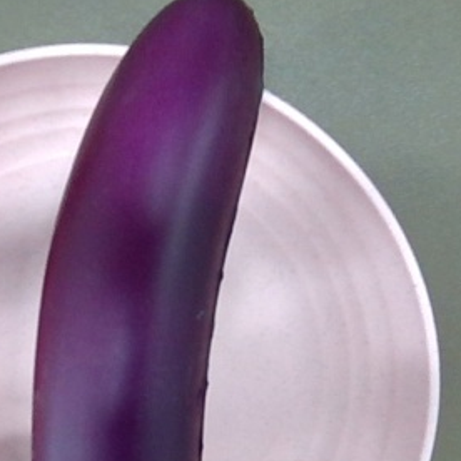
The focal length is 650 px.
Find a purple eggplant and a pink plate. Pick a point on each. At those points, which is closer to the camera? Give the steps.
Purple eggplant: pixel (154, 187), depth ≈ 11.8 cm
Pink plate: pixel (324, 351), depth ≈ 20.5 cm
Depths: 11.8 < 20.5
Answer: purple eggplant
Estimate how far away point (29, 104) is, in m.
0.185
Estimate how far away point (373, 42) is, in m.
0.200
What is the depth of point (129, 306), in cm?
12.0
